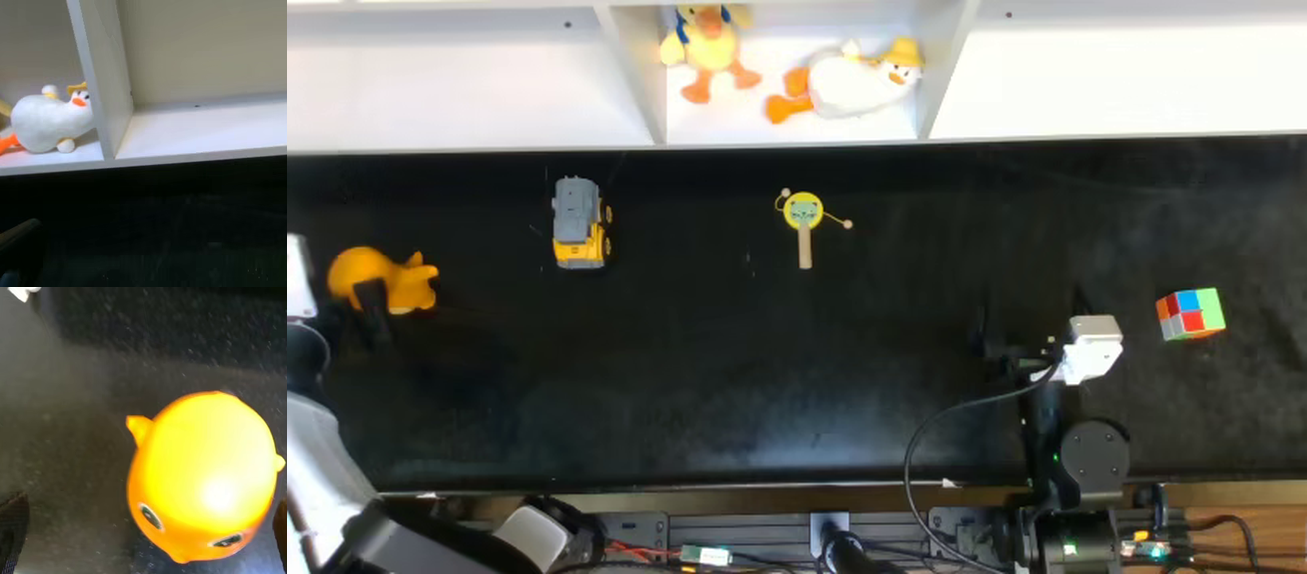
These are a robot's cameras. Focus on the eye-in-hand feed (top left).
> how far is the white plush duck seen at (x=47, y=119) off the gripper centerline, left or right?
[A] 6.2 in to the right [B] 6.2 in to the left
[B]
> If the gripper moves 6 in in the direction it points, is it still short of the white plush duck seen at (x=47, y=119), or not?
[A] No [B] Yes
[B]
